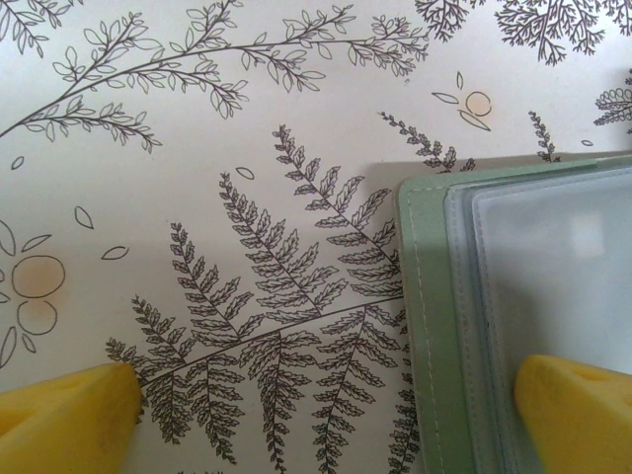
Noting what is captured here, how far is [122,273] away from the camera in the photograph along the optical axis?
9.8cm

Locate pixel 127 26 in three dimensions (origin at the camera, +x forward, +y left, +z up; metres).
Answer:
(0.103, 0.052, 0.057)

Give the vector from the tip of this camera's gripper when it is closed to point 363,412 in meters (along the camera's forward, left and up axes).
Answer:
(0.005, -0.010, -0.011)

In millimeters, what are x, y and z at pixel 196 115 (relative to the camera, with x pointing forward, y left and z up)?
(102, 33, 33)

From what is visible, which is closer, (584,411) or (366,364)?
(584,411)

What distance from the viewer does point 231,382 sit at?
97mm

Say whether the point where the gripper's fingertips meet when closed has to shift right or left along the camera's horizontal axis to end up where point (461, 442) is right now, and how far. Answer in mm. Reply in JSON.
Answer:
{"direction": "right", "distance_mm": 33}

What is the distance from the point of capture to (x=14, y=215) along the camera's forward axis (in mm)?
97

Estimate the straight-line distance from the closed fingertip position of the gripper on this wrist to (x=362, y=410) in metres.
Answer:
0.01

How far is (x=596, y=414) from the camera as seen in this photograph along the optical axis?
0.07 m

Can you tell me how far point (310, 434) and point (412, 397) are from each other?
28 mm

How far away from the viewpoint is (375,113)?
0.11m

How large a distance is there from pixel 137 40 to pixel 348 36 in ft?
0.19

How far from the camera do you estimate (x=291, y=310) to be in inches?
3.92

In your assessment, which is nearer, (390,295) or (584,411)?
(584,411)

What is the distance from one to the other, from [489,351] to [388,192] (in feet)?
0.15

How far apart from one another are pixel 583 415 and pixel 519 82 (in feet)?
0.29

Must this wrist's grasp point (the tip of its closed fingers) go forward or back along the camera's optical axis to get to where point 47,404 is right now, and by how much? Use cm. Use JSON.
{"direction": "back", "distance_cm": 2.3}

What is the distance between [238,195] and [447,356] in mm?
67

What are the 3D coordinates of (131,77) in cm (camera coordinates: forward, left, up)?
(10.2, 5.0, 4.3)

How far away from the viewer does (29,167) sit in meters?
0.10

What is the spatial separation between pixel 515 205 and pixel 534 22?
0.06 metres

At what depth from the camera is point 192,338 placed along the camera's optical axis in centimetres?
9.7

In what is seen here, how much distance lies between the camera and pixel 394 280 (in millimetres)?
102

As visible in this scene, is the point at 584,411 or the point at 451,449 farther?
the point at 451,449
